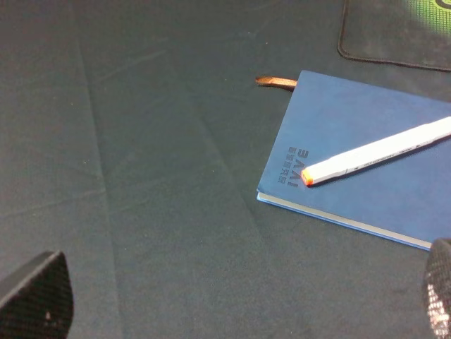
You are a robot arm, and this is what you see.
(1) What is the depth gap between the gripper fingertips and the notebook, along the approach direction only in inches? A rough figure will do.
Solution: 9
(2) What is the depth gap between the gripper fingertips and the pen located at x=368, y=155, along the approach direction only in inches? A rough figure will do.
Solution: 10
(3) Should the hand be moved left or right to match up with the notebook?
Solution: right
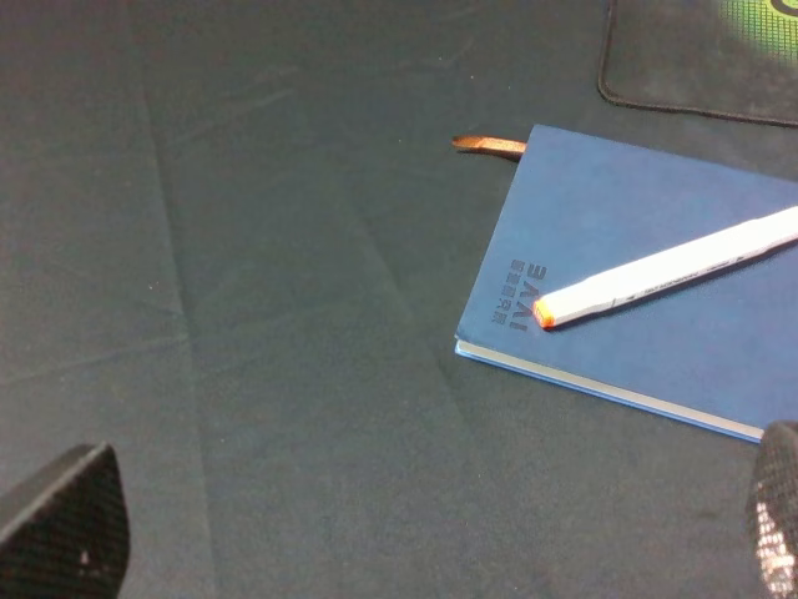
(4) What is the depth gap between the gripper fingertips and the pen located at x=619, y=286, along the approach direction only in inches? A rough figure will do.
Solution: 10
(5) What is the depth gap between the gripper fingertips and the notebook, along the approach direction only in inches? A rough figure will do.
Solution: 9
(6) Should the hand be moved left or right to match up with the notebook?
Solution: right
